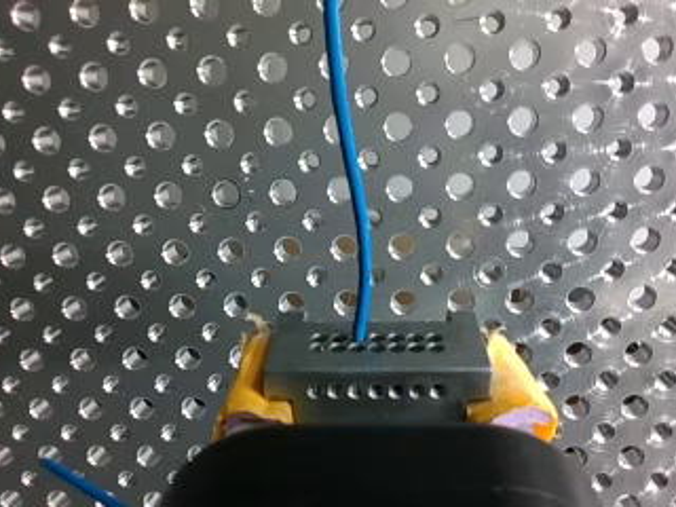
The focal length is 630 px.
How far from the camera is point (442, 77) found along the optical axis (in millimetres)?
204

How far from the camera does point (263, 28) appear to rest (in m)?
0.207

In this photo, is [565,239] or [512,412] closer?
[512,412]

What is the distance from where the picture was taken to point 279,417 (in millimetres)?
116

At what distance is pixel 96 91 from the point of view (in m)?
0.218

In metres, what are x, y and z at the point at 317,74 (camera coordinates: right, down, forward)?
(-0.006, -0.058, 0.209)

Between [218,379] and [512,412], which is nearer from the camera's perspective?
[512,412]

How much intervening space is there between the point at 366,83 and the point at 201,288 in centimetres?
9.2

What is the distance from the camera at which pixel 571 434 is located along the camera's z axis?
8.93 inches

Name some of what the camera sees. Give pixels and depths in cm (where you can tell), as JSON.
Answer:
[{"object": "blue cable", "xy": [353, 178]}, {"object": "grey connector", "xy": [377, 351], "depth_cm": 12.2}]

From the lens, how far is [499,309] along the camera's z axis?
0.219 meters

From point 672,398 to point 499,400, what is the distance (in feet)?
0.460

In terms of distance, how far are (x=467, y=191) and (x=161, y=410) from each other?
0.460ft

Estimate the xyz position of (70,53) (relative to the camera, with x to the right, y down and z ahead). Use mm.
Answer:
(-88, -66, 216)

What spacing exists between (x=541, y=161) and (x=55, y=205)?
6.61 inches

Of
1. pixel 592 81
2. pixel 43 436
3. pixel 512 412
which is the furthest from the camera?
pixel 43 436

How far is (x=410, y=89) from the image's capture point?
0.206m

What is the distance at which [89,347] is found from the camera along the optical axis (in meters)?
0.241
